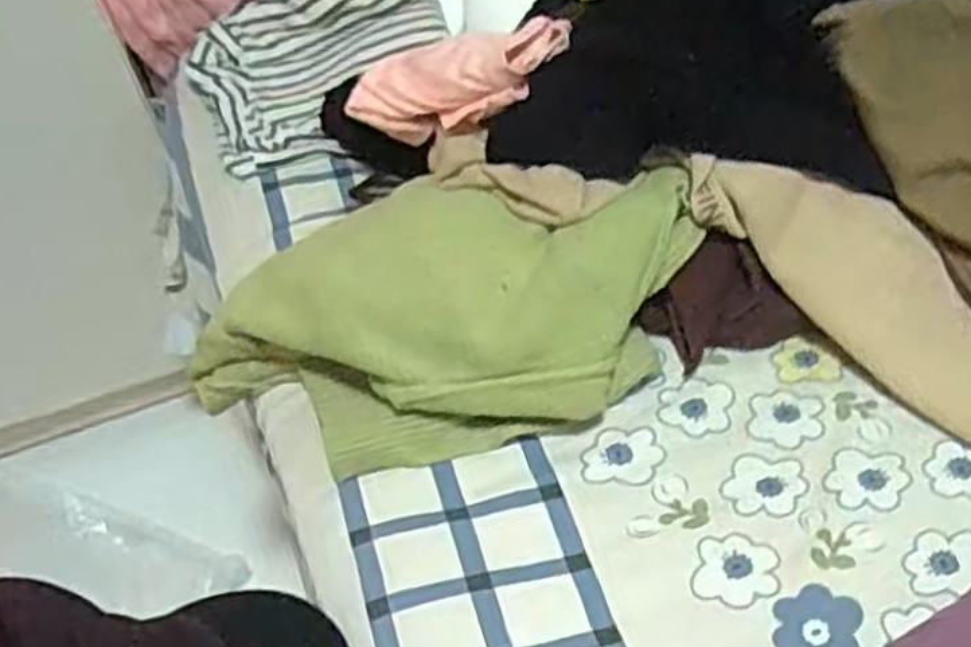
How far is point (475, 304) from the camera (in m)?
0.689
